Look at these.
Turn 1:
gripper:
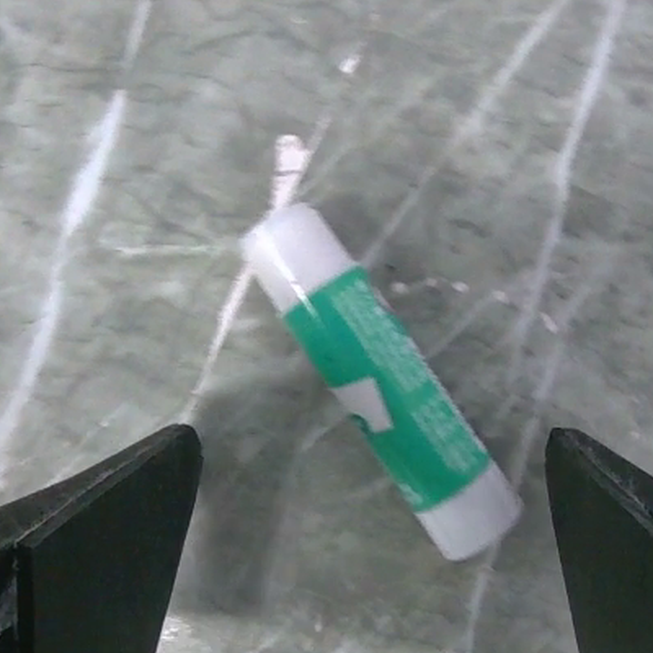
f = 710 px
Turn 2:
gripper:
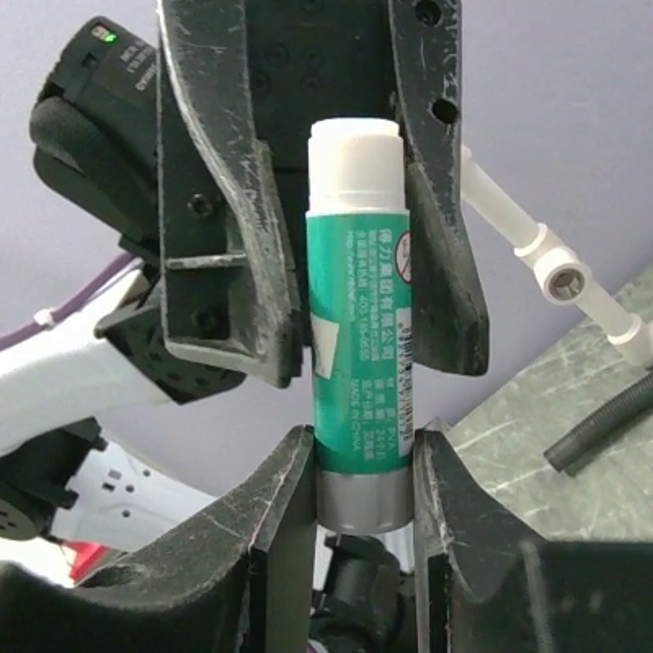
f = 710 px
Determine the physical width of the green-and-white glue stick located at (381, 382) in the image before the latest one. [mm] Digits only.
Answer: 19
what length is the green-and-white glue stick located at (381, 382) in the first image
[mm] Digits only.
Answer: 82
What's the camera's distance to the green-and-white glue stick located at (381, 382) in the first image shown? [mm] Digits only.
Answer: 140
